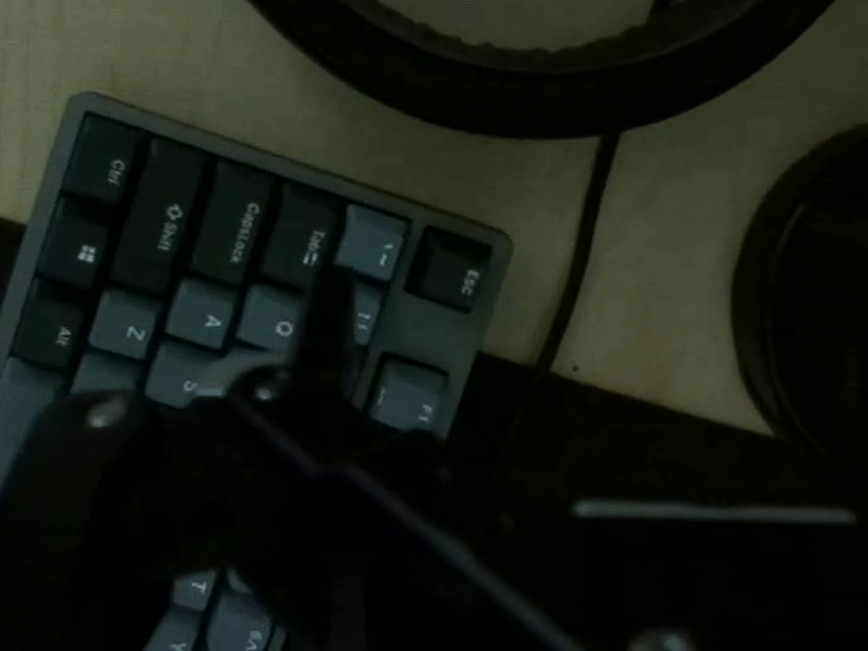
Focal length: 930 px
Q1. Find the distance between the Esc key at (448, 265) and the keyboard at (240, 212). I need it in m.
A1. roughly 0.059 metres

Q2. Let's figure out how wide the Esc key is. I need it in m.
A2. I'd say 0.020 metres.

Q3. the depth at the keyboard? I need it in m.
A3. 0.252 metres from the camera.

